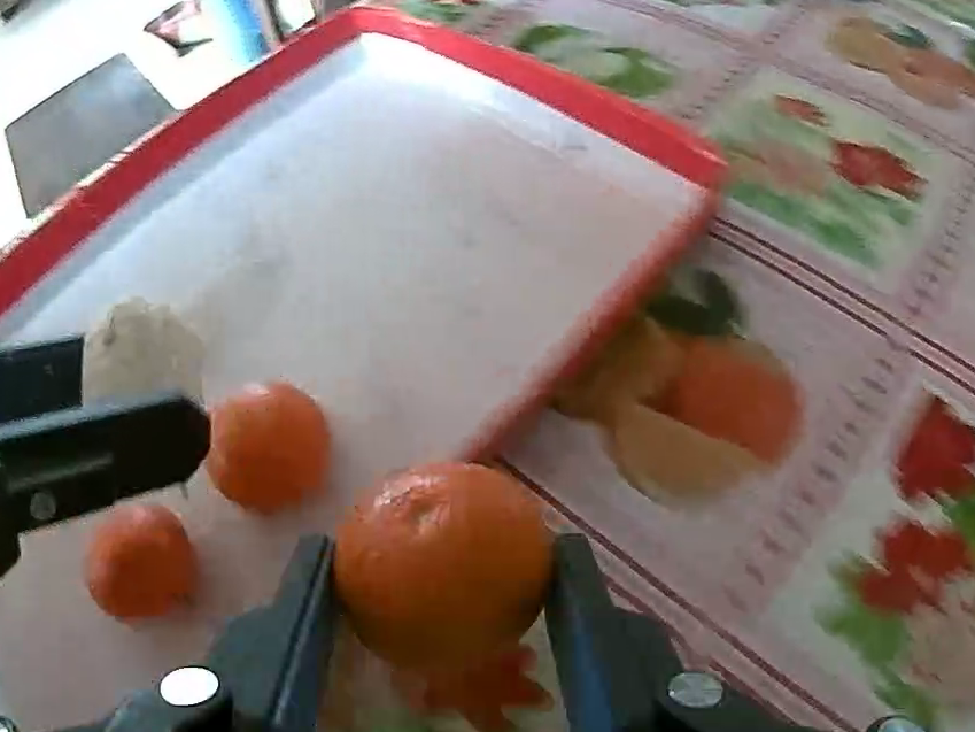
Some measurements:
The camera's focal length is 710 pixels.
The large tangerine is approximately 3.3 centimetres in width.
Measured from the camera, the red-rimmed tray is 23.1 centimetres away.
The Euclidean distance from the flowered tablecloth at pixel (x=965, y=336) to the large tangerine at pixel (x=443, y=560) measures 20.0 centimetres.
